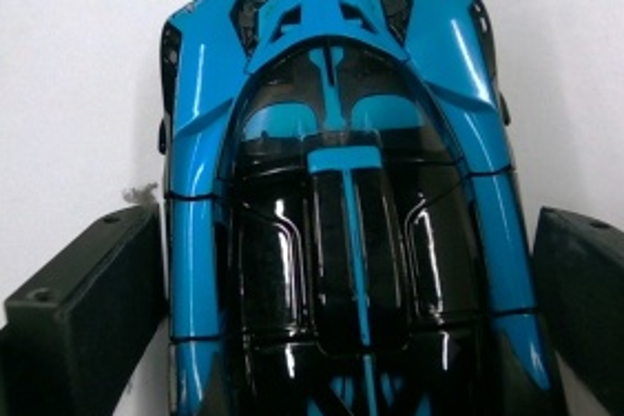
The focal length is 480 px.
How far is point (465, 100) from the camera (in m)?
0.087
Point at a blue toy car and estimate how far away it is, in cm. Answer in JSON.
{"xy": [361, 350], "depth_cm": 6.3}
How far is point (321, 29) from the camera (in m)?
0.097
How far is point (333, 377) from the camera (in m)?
0.063
